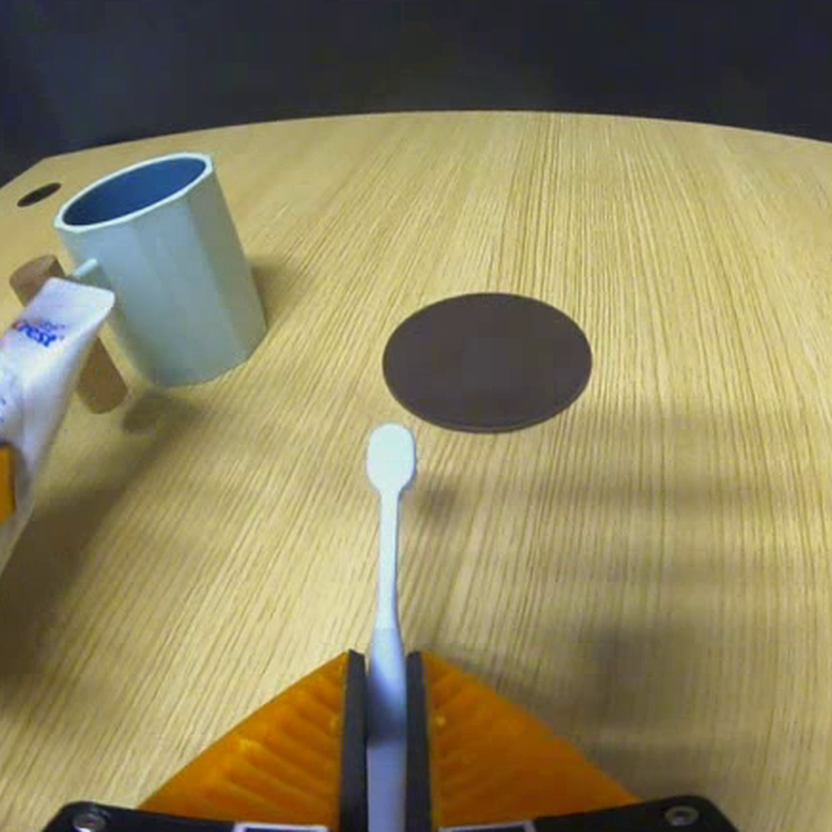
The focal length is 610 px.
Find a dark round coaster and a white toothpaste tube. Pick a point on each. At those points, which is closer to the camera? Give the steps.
Dark round coaster: pixel (485, 352), depth ~ 25.8 cm
White toothpaste tube: pixel (10, 409), depth ~ 16.0 cm
Depths: 16.0 < 25.8
Closer: white toothpaste tube
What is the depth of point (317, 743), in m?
0.098
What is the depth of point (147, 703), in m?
0.164
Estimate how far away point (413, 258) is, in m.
0.325
